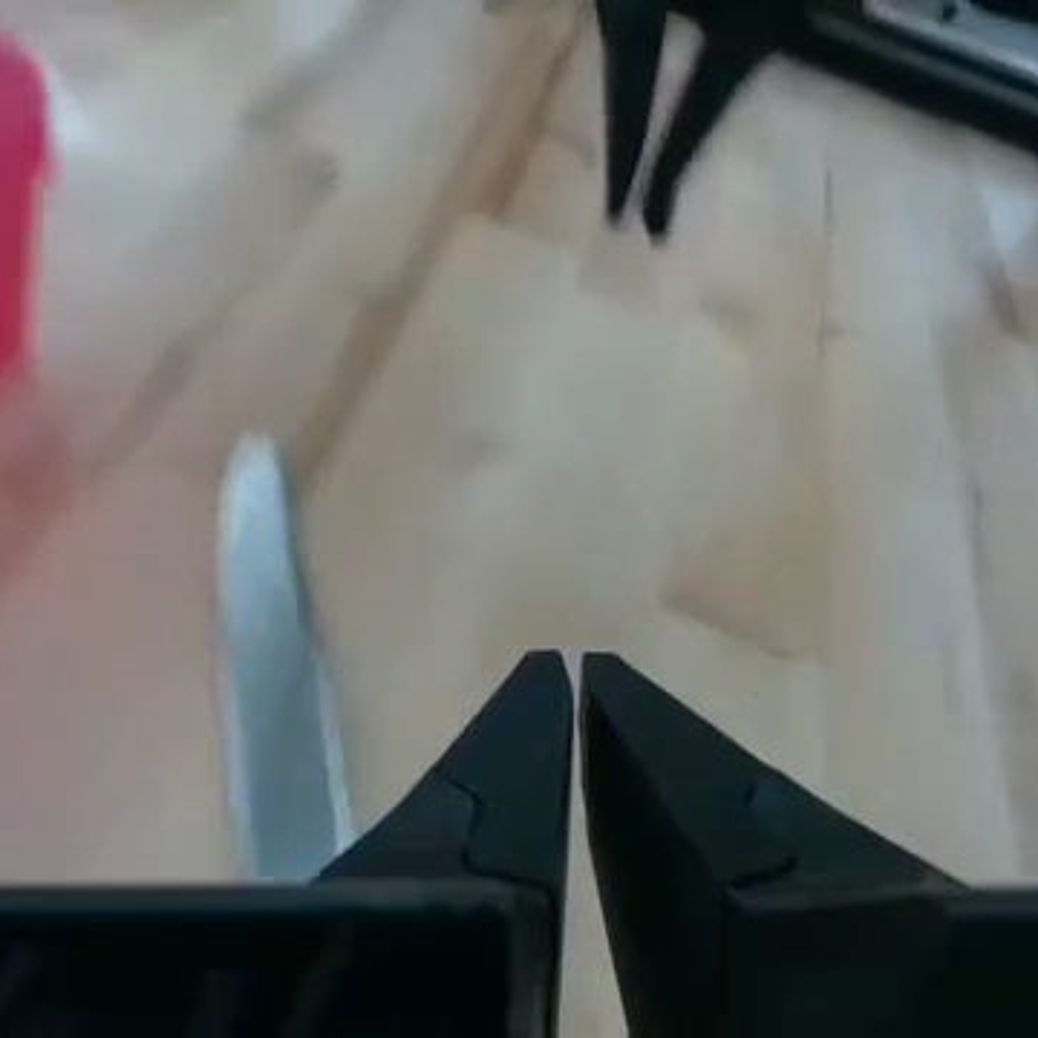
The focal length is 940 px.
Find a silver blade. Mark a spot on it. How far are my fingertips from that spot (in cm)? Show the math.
Where the fingertips would meet: pixel (576, 691), depth ≈ 11.0 cm
Silver blade: pixel (286, 774), depth ≈ 17.3 cm
Forward = object depth - fingertip depth = 17.3 - 11.0 = 6.3 cm
Right of the fingertips ≈ -4.8 cm
Down from the fingertips ≈ 2.7 cm
Total distance = √(forward² + right² + down²) = √(6.3² + (-4.8)² + 2.7²) = 8.4 cm
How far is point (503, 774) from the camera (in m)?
0.073
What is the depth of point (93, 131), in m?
0.297
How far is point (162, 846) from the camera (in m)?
0.160
